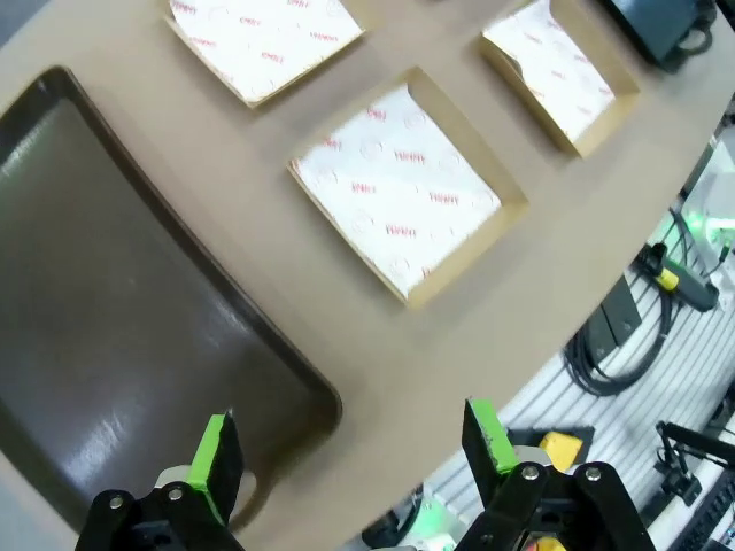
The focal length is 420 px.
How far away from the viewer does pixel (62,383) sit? 0.277 m.
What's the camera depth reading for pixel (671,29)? Estimated at 0.363 m.
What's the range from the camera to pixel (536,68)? 0.333 m or so.
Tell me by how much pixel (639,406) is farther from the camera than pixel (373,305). Estimated 0.224 m.
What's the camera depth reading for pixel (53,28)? The camera is 0.258 m from pixel (53,28).
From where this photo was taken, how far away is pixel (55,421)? Depth: 0.277 m.
